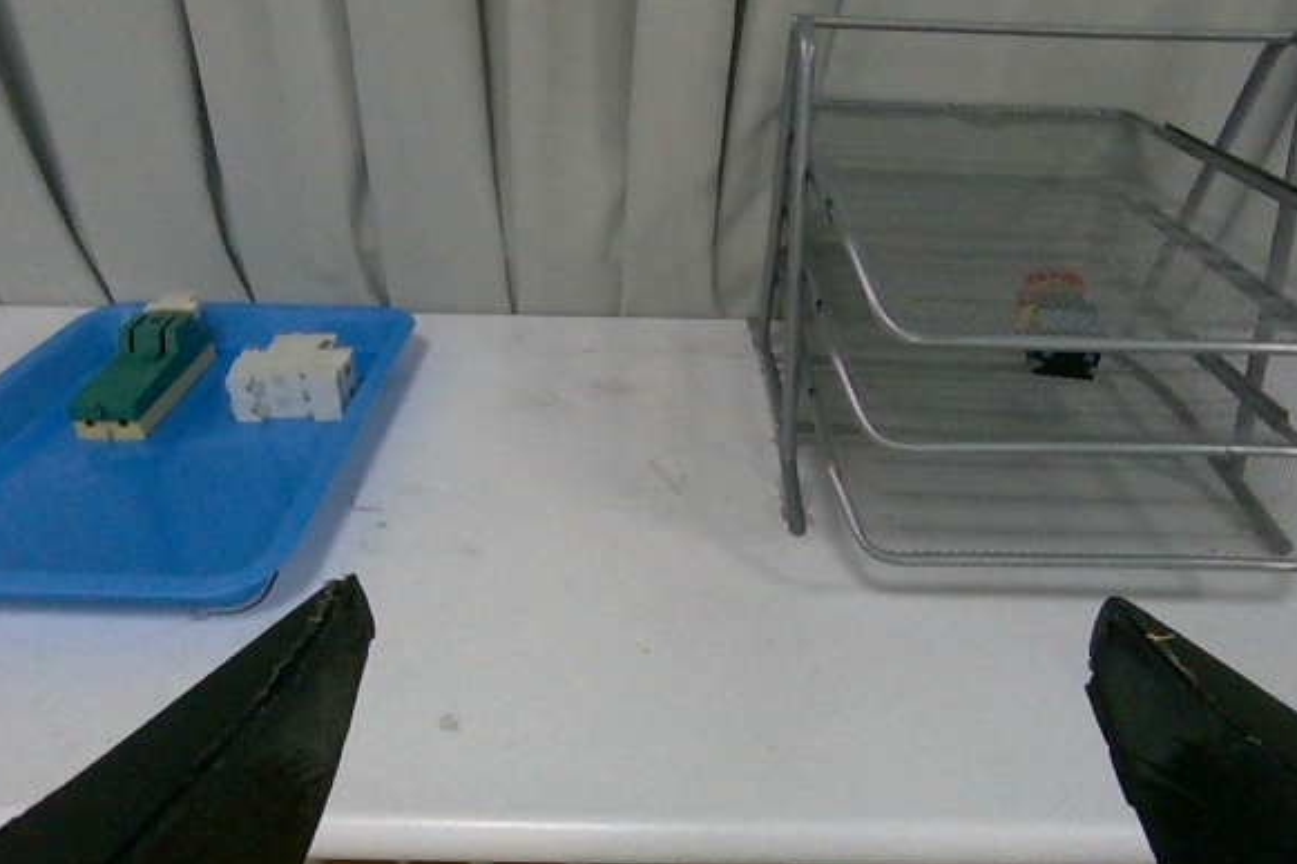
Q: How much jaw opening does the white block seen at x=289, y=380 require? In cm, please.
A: Roughly 8.5 centimeters.
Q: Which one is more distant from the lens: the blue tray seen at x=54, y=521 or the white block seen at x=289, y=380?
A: The white block is farther.
